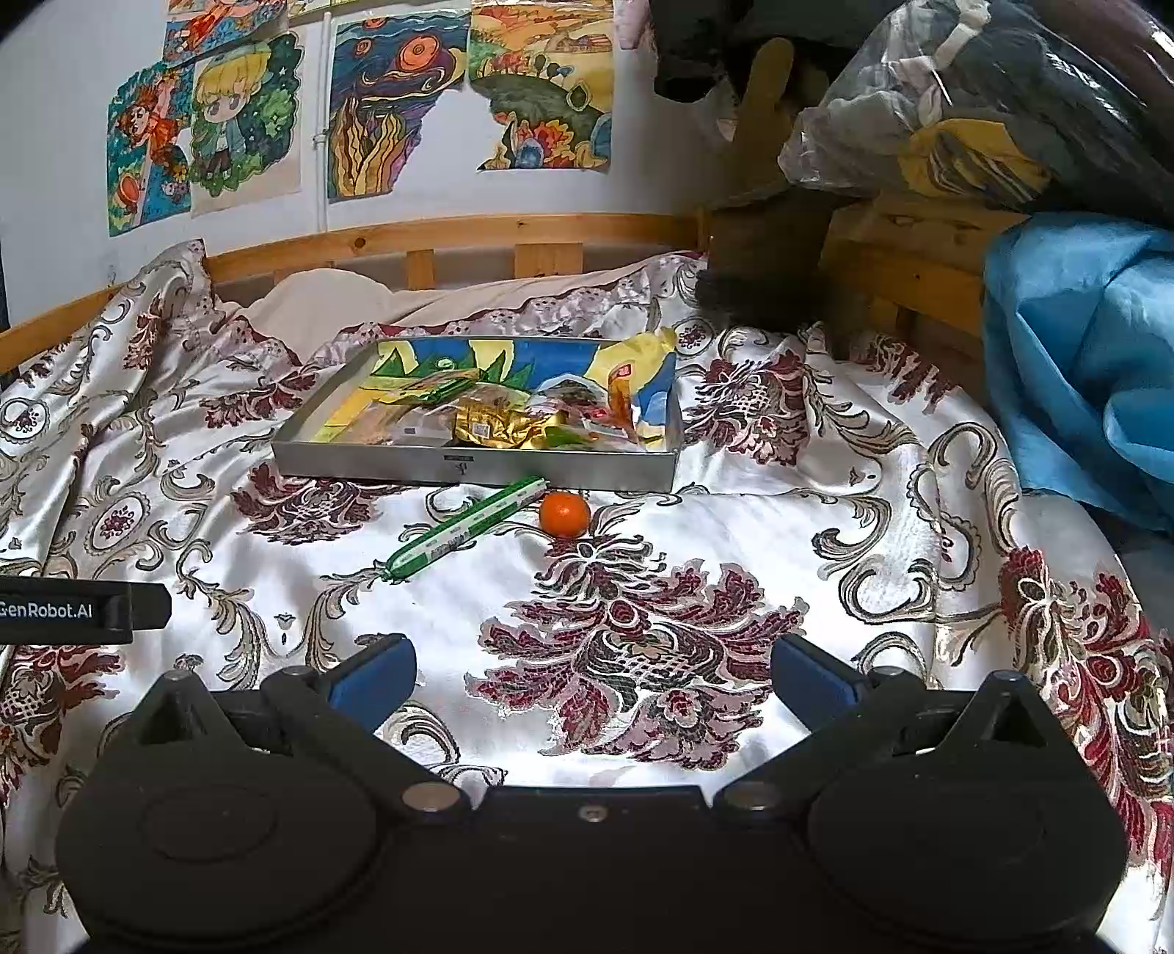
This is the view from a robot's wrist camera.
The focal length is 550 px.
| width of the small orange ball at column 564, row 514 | 1.3 inches |
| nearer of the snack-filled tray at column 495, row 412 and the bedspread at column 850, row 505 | the bedspread |
